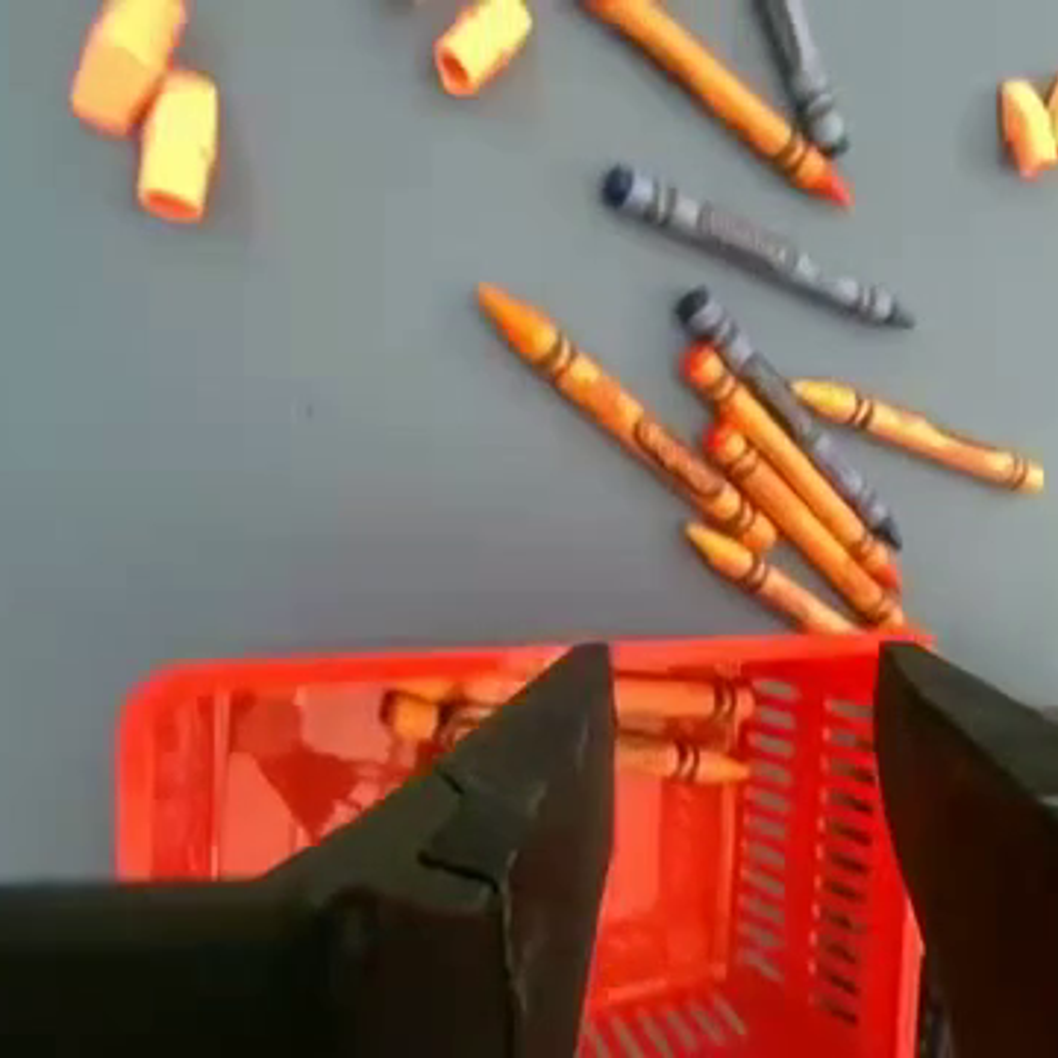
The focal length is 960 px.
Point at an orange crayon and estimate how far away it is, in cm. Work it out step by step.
Location: (586, 383)
Endpoints: (479, 287), (766, 548)
Size in pixels = √((766 - 479)² + (548 - 287)²) = 388 px
Actual size ≈ 9.1 cm
Distance = focal length · actual size / size in pixels = 960 · 9.1 / 388 = 22.5 cm
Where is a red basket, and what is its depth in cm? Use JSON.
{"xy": [756, 930], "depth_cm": 23.7}
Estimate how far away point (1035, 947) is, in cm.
7.1
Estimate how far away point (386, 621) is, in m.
0.201
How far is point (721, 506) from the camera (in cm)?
22.9
